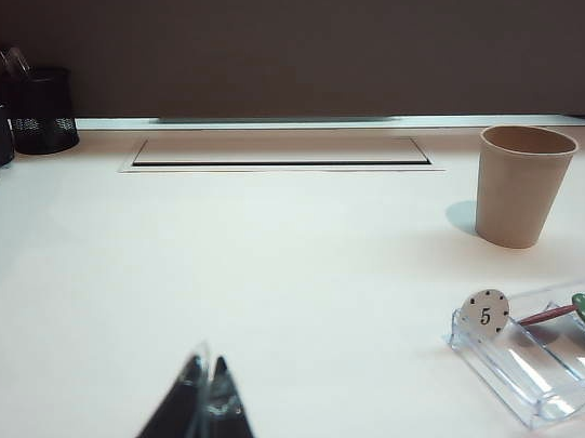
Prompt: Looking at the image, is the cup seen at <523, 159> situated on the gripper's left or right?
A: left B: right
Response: B

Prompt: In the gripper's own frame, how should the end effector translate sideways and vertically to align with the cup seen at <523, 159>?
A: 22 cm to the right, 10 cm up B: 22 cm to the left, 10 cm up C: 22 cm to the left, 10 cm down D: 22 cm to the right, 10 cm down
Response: D

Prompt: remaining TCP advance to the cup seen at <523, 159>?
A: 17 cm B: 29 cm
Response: B

